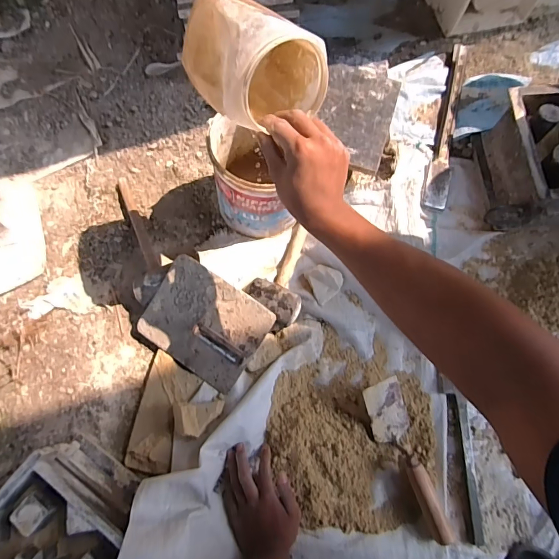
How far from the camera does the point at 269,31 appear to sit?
362 mm

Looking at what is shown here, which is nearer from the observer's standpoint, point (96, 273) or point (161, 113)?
point (96, 273)

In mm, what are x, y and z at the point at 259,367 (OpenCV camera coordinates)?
(-37, 161, 690)

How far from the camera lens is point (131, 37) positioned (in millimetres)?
930

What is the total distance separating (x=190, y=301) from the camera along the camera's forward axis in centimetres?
67.7

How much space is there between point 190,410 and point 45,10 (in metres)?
1.044

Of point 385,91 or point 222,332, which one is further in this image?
point 385,91

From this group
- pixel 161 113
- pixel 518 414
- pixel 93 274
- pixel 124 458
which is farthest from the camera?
pixel 161 113

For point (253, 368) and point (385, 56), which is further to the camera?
point (385, 56)

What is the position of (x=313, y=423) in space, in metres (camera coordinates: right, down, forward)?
(0.058, 0.249, 0.655)

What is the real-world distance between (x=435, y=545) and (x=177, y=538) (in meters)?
0.413

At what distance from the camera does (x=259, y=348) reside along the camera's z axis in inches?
27.35

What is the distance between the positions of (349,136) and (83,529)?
785 mm

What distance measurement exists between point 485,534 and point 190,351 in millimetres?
579

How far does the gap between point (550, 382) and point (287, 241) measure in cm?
56.0

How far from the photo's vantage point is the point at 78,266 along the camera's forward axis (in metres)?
0.751

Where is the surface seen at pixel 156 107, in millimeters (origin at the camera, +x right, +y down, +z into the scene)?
(-281, -393, 866)

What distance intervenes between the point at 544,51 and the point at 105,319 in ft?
3.779

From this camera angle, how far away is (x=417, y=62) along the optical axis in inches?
35.05

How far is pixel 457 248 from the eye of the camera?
29.87 inches

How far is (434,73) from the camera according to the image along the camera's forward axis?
2.876 feet

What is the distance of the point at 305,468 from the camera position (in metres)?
0.640

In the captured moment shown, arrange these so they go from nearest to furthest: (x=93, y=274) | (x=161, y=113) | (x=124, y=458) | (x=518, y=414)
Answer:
(x=518, y=414), (x=124, y=458), (x=93, y=274), (x=161, y=113)
